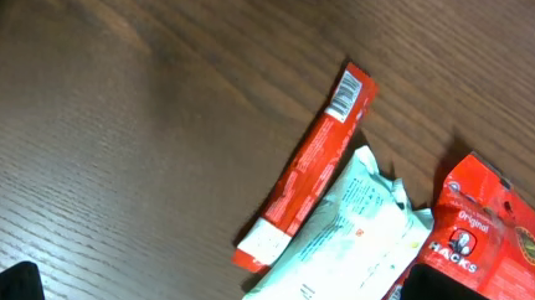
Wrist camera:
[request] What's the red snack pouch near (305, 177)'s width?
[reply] My estimate is 2.8 centimetres.
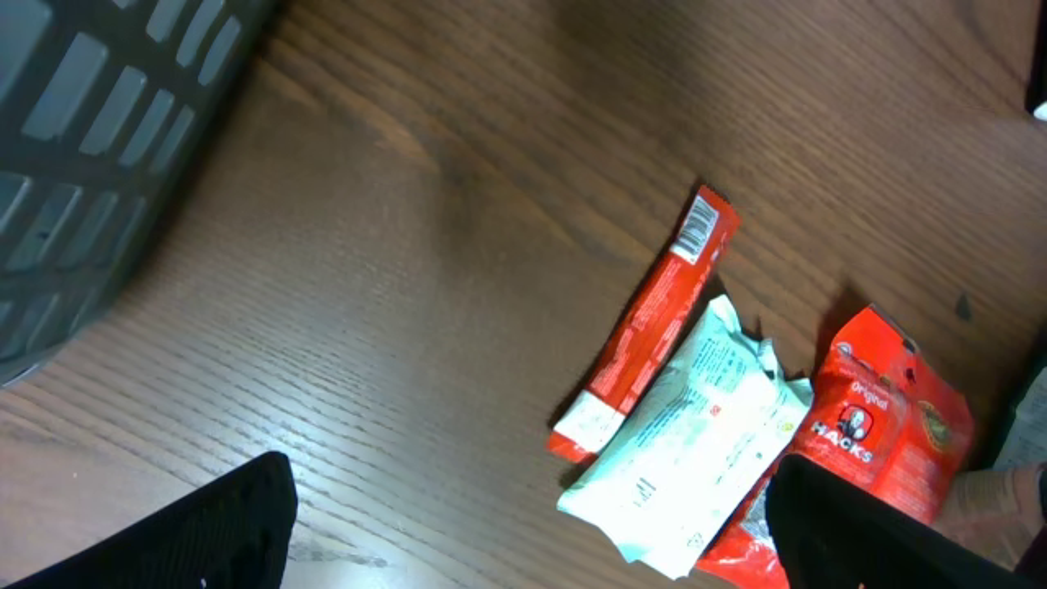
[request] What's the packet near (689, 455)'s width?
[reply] My estimate is 7.2 centimetres.
